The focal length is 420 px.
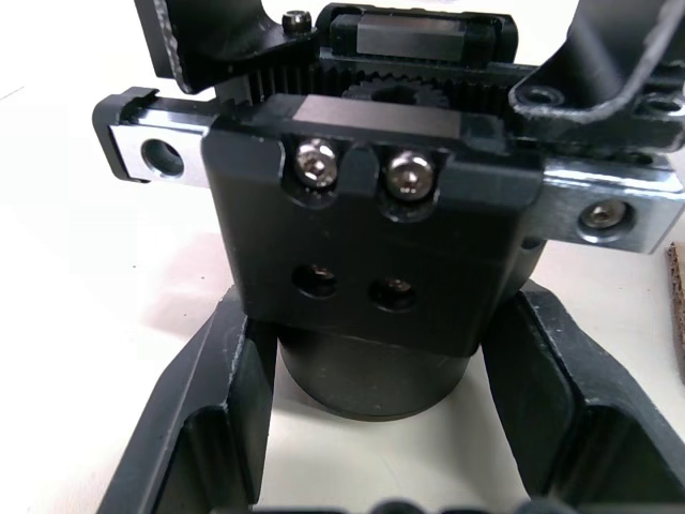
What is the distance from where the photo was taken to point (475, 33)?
0.067 meters

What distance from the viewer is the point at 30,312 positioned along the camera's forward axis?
10.6 cm

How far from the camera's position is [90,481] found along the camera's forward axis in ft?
0.262

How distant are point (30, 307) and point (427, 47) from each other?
11.1cm

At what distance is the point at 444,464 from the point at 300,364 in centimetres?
3.4

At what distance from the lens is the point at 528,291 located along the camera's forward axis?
2.84 inches

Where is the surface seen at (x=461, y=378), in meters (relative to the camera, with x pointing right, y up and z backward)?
(0.027, -0.028, -0.096)

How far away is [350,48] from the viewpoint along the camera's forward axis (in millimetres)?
71

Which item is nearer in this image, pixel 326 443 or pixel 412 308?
pixel 412 308

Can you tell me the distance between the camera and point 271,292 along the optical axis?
0.065 m

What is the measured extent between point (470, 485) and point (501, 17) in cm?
8.5

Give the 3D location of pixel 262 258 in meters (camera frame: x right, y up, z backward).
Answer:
(-0.011, 0.000, -0.061)

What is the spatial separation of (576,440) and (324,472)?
0.046 m

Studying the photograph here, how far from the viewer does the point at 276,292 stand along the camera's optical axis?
2.53 inches

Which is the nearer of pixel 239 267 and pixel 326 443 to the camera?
pixel 239 267

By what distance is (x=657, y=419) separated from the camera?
55mm

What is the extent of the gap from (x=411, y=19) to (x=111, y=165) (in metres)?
0.054

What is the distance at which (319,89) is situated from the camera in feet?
0.239

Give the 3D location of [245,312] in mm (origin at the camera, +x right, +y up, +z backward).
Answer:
(-16, -9, -69)

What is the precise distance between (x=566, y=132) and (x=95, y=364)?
0.104 meters
